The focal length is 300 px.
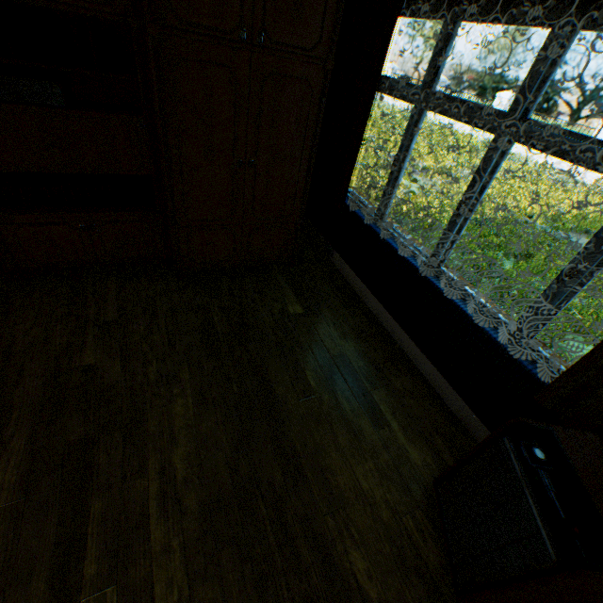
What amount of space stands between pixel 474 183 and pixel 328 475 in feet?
7.56

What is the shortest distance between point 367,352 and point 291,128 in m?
2.16

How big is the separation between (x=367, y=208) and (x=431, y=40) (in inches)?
2608

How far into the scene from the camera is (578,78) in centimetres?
4584

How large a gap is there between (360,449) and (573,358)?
367 centimetres

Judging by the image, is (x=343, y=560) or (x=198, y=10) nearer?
(x=343, y=560)

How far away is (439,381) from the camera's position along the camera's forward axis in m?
2.63

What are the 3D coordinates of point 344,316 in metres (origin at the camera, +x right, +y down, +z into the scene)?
(0.46, 0.16, 3.22)

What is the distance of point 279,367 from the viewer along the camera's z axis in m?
2.57

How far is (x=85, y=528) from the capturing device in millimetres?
1595

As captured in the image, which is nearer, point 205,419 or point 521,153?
point 205,419

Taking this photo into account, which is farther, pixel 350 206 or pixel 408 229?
pixel 408 229

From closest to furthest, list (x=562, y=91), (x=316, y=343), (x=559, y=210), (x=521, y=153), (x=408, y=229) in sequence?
(x=316, y=343), (x=408, y=229), (x=559, y=210), (x=521, y=153), (x=562, y=91)

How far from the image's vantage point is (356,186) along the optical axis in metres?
7.76

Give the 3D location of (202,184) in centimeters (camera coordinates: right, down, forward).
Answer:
(-89, -105, 269)

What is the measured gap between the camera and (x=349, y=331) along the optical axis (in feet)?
10.0

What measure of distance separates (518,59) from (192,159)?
68.2 metres

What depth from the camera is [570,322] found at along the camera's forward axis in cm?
480

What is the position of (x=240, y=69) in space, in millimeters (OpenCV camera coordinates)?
(-454, -1736, 2254)

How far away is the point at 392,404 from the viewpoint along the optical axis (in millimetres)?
2496

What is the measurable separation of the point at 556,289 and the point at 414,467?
1.49 m

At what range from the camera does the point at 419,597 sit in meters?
1.62

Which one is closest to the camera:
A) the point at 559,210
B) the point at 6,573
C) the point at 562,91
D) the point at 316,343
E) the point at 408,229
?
the point at 6,573
